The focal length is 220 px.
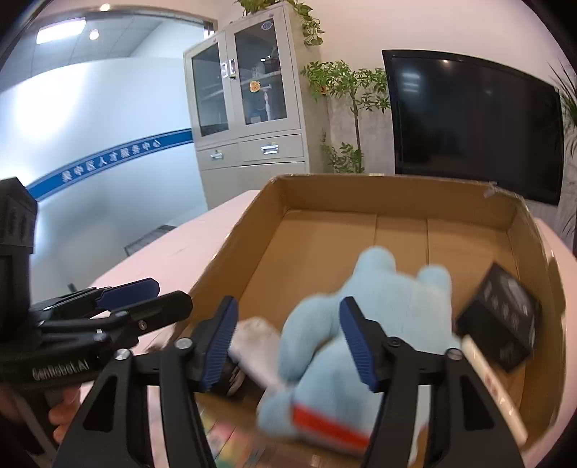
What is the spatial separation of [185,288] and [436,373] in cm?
44.0

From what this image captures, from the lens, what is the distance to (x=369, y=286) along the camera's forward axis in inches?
7.13

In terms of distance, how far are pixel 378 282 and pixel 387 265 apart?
3.4 centimetres

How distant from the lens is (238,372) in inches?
7.62

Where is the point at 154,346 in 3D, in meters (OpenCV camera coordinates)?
(-0.139, 0.114, 0.179)

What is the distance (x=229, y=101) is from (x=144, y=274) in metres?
1.07

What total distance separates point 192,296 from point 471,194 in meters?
0.41

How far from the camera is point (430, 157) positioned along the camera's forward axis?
0.81 m

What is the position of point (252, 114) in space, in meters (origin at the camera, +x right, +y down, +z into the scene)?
(-0.188, -0.678, 1.065)

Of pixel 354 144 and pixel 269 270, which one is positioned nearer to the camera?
pixel 269 270

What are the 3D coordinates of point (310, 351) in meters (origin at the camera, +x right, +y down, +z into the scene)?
(0.019, 0.095, 0.165)

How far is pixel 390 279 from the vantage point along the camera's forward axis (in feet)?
0.58

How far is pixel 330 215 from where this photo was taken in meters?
0.38

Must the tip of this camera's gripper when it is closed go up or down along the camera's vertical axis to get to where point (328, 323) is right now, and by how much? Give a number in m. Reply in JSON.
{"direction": "down", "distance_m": 0.035}

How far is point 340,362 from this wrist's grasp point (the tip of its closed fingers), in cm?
6.5

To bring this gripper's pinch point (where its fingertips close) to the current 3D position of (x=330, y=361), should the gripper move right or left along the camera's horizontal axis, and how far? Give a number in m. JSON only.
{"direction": "right", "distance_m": 0.031}

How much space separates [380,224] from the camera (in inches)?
13.16

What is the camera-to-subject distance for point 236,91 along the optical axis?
1.02 metres

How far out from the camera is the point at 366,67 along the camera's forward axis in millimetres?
893

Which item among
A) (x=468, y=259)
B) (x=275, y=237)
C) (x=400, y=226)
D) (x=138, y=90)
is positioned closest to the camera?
(x=468, y=259)

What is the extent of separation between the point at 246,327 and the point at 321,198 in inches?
9.73

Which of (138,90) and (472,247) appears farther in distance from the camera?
(138,90)

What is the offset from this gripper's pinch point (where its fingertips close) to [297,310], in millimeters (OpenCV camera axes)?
(8, 27, 56)

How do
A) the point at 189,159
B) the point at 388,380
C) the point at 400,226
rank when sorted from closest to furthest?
the point at 388,380 < the point at 400,226 < the point at 189,159

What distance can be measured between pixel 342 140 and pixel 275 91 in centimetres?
49.9

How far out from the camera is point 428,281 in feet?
0.58

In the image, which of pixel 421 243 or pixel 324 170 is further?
pixel 324 170
